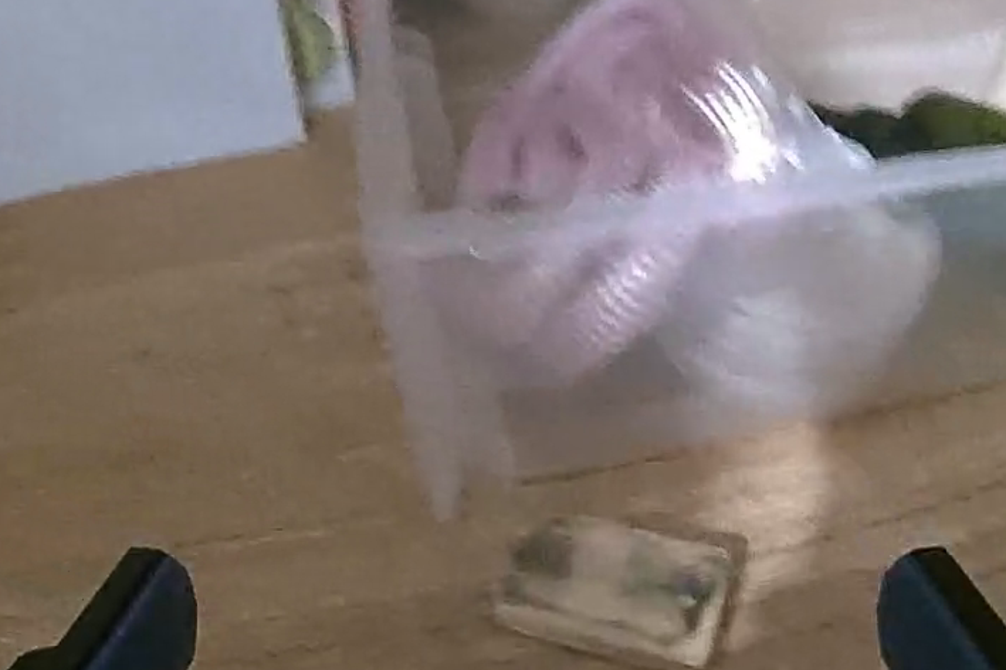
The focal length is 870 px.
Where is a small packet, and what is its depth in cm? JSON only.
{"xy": [596, 585], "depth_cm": 15.2}
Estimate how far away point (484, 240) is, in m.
0.118
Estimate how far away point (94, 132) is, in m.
0.241
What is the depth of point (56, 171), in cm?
24.7
